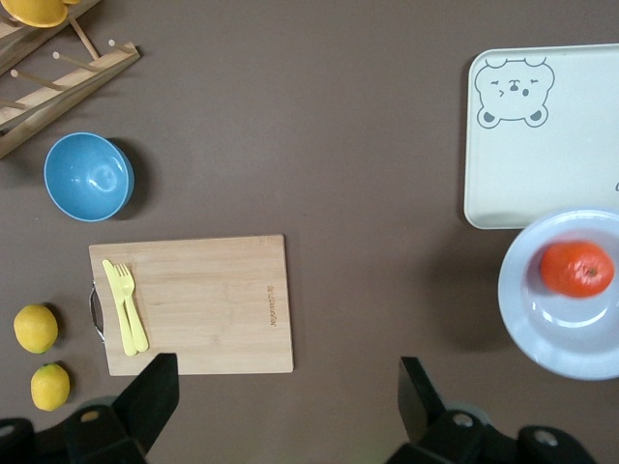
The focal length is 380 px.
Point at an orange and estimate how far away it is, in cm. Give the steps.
Location: (576, 270)
Opposite edges: (576, 241), (576, 297)
Span in pixels = 297 - 241 = 56 px
Real span: about 7.3 cm
Depth = focal length * real span / span in pixels = 380 * 7.3 / 56 = 49.5 cm
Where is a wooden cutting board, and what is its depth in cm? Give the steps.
Location: (211, 295)
Opposite edges: (102, 312), (287, 303)
Span in pixels = sqrt((287 - 102)^2 + (312 - 303)^2) = 185 px
Real span: about 32.3 cm
Depth = focal length * real span / span in pixels = 380 * 32.3 / 185 = 66.3 cm
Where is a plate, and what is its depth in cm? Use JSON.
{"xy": [543, 134], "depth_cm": 56.6}
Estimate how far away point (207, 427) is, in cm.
68.1
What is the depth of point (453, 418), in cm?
10.6
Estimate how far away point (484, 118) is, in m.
0.567
